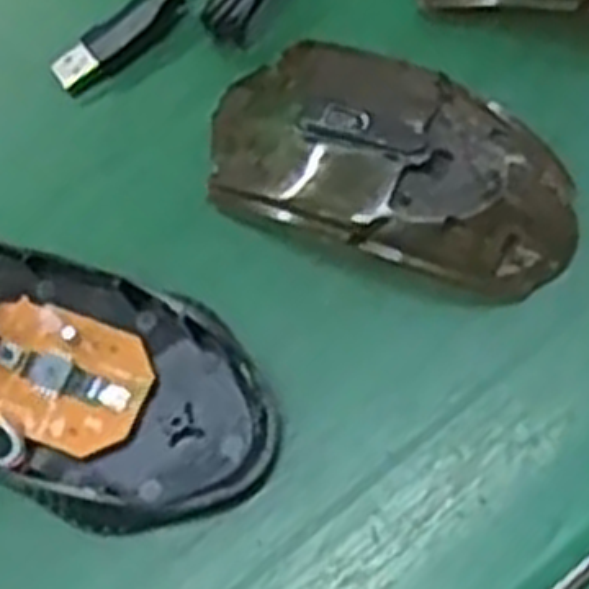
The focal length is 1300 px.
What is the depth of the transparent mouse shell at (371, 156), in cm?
37.7
